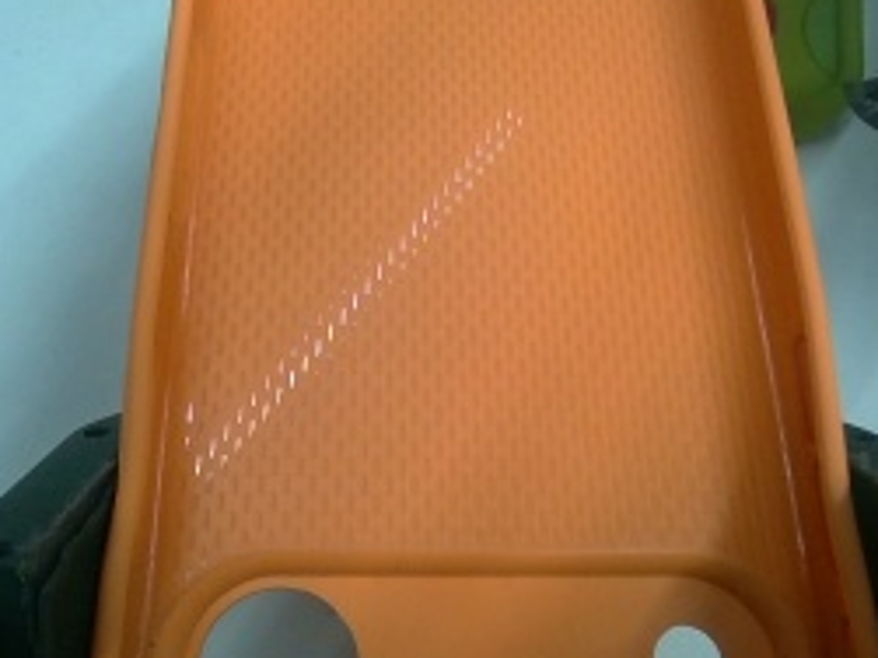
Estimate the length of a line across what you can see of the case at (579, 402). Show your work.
Physical size ≈ 7.8 cm
Edge pixels: (127, 402), (837, 402)
Size in pixels = 837 − 127 = 710 px
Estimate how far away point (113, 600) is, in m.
0.075
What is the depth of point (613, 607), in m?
0.083
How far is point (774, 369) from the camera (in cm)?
9.3
